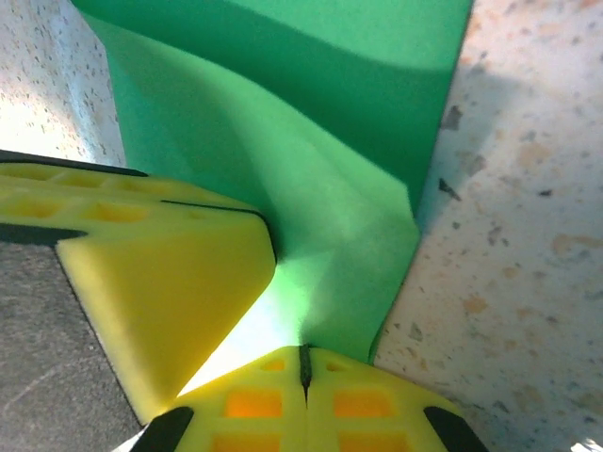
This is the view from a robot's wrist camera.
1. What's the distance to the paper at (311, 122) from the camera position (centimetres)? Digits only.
6.4
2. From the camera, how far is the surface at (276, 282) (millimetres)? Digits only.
90
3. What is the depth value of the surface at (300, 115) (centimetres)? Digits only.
6.5
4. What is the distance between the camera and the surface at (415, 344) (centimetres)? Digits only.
7.0
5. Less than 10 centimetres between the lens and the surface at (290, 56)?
Yes
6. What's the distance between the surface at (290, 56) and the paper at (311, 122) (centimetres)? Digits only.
1.2
